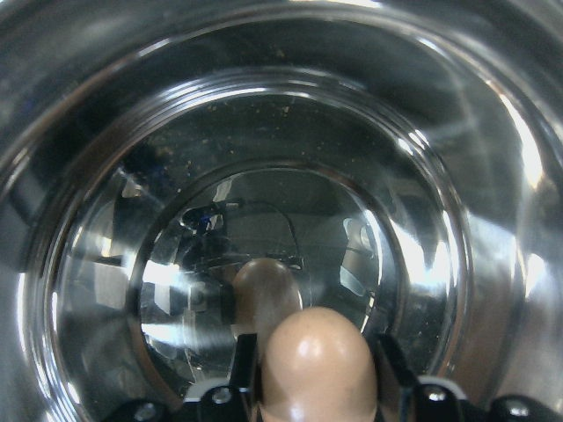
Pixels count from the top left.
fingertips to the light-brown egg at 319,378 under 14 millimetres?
no

